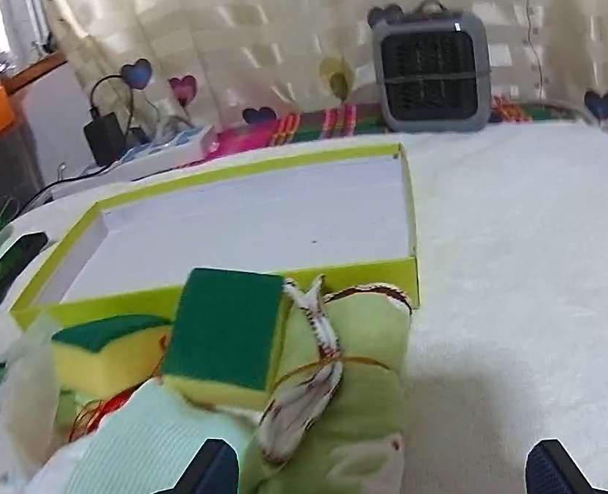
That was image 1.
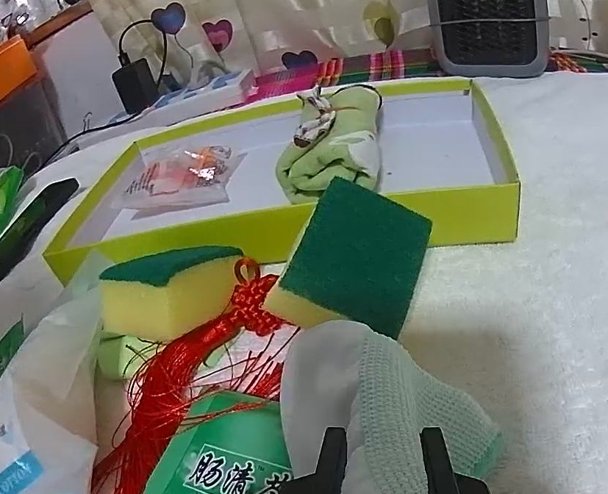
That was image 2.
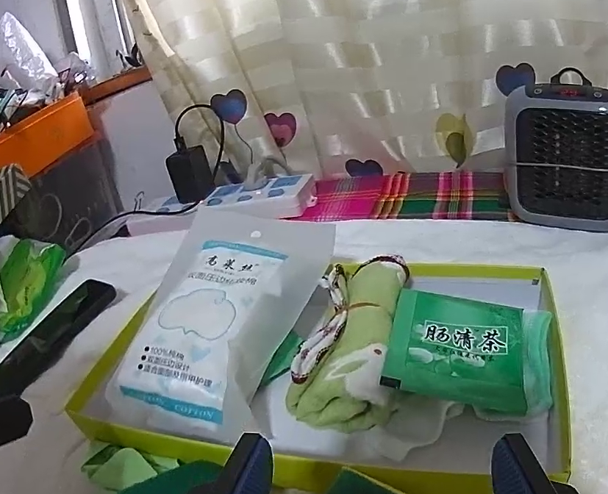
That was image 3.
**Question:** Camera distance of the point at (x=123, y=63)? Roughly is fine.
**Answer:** 68 cm

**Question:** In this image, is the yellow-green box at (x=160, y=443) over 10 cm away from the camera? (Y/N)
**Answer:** Y

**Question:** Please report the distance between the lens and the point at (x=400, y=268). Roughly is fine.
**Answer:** 26 cm

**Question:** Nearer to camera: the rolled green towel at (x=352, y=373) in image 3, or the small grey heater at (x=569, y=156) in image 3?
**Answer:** the rolled green towel

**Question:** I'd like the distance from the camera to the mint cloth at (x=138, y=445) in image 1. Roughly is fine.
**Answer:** 15 cm

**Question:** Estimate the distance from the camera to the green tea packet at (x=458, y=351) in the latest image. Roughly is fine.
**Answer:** 21 cm

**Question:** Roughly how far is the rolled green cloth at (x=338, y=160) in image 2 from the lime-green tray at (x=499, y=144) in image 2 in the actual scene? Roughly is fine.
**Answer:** 9 cm

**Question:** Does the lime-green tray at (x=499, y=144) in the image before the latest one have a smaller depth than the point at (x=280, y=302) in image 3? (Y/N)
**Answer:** Y

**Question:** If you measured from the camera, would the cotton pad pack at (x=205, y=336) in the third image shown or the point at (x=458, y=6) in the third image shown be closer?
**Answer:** the cotton pad pack at (x=205, y=336) in the third image shown

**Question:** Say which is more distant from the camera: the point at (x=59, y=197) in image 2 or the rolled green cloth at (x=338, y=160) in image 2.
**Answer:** the point at (x=59, y=197) in image 2

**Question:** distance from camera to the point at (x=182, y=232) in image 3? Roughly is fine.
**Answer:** 52 cm

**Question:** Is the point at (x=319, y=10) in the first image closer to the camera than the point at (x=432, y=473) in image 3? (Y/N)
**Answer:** N

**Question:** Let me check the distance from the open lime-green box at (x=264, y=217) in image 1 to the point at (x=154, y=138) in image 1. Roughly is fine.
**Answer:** 34 cm

